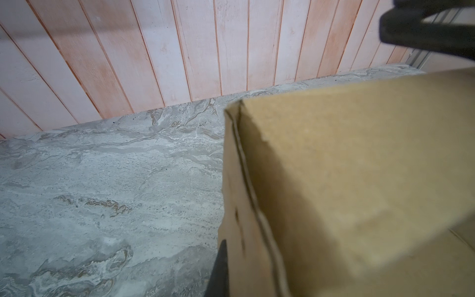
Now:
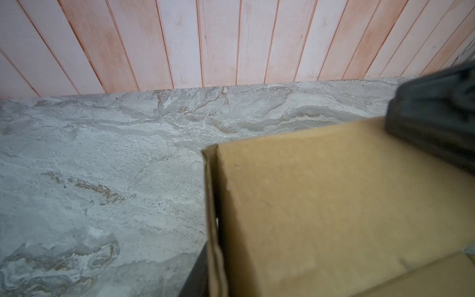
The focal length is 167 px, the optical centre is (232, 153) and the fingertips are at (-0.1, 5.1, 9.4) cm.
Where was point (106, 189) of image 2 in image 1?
[114, 203]
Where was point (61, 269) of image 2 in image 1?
[83, 276]
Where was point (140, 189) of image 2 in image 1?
[145, 198]
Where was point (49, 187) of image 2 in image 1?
[62, 208]
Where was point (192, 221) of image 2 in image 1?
[194, 218]
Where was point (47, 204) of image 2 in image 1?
[63, 223]
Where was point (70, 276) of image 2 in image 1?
[92, 280]
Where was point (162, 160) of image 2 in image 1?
[161, 171]
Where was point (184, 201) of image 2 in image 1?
[185, 203]
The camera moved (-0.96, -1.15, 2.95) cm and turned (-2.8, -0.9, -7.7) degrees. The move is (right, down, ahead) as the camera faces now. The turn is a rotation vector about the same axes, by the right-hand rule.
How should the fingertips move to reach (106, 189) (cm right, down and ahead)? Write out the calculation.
Same point in image 1: (114, 203)
Lens distortion: small, but non-square pixels can throw off triangulation
Depth ≈ 21.5 cm
Right of the camera ≈ -16.3 cm
Down from the camera ≈ 4.4 cm
From the fingertips = (right, down, depth) − fingertips = (-16.3, 4.4, 21.5) − (-0.1, 5.1, 9.4) = (-16.2, -0.7, 12.1) cm
Would the fingertips close on that exact spot? no
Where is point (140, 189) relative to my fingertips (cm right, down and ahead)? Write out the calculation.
Same point in image 1: (145, 198)
Lens distortion: small
With the camera's turn undone = (145, 198) rotated by (2.8, 0.9, 7.7) degrees = (145, 177)
Disparity in y = 177 − 189 = -12 px
Pixels from centre = 177 − 153 = 24 px
Depth = (focal length × move down − pixels from centre × move ahead) ÷ disparity = (167 × (-1.15) − 24 × 2.95) ÷ (-12) = (-192.05 − 70.8) ÷ (-12) = -262.85 ÷ (-12) = 21.9 cm
Right of the camera ≈ -12.0 cm
Down from the camera ≈ 4.5 cm
From the fingertips = (right, down, depth) − fingertips = (-12.0, 4.5, 21.9) − (-0.1, 5.1, 9.4) = (-11.9, -0.6, 12.5) cm
Would the fingertips close on that exact spot? no
